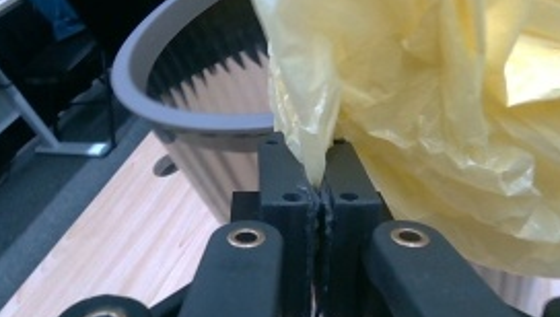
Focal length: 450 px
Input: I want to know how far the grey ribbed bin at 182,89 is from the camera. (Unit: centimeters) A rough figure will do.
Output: 25 centimeters
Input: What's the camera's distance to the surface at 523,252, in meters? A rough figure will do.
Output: 0.12 meters
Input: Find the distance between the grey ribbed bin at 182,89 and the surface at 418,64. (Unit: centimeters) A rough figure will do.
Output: 17 centimeters
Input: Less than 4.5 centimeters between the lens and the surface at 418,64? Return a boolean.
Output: False
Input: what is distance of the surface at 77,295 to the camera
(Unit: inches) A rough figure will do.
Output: 18 inches
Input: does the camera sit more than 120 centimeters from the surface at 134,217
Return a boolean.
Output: False
